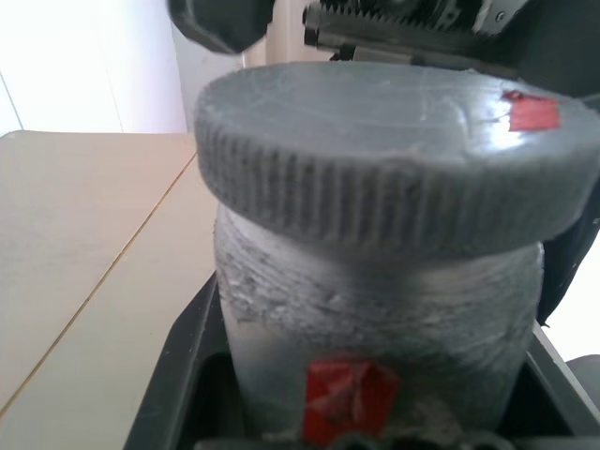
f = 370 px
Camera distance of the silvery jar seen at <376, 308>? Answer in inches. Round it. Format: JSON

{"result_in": 2}

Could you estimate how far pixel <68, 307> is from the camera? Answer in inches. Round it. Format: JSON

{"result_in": 13}

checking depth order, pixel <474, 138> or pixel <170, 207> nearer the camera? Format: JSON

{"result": "pixel <474, 138>"}

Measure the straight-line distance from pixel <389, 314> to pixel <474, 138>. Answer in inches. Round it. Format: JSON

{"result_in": 1}

